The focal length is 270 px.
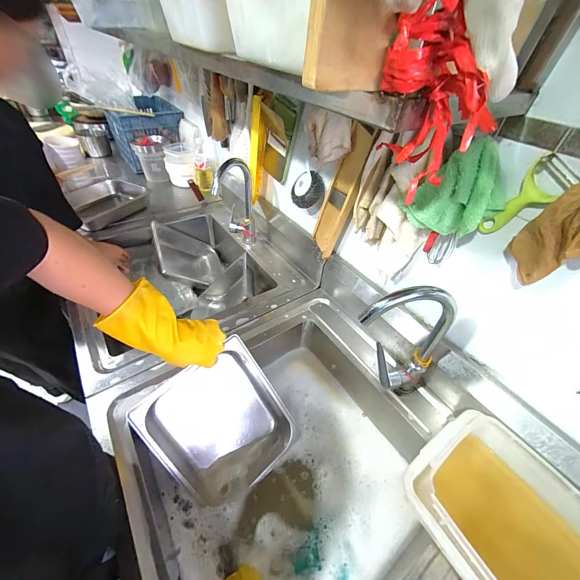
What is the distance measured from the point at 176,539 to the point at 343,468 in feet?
1.210

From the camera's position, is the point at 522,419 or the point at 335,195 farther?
the point at 335,195

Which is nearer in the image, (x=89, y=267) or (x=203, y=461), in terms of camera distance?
(x=89, y=267)

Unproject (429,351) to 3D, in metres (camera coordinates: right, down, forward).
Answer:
(0.278, 0.123, 0.542)

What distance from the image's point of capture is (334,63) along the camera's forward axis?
205 mm

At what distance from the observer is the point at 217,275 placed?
1.096 metres

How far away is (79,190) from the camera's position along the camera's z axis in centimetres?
109.2

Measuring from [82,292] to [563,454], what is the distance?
2.617ft

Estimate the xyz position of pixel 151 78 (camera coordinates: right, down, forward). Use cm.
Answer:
(-63.5, -96.8, 124.2)

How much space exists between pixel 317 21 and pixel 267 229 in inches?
32.99

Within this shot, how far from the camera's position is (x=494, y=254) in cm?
47.1

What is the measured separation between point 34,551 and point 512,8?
516 mm

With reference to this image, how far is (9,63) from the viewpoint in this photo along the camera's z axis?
57.1 centimetres

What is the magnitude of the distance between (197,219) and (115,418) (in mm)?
819

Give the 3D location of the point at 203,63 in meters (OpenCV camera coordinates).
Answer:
(-0.146, -0.384, 0.459)

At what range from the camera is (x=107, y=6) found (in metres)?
0.671

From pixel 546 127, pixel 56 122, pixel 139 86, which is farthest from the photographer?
pixel 56 122

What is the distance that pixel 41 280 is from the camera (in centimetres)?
37.5

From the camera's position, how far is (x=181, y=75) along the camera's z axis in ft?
3.444

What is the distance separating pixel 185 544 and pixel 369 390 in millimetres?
561

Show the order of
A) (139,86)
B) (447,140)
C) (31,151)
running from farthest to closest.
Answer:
(139,86) > (31,151) > (447,140)

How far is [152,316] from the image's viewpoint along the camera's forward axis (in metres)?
0.472
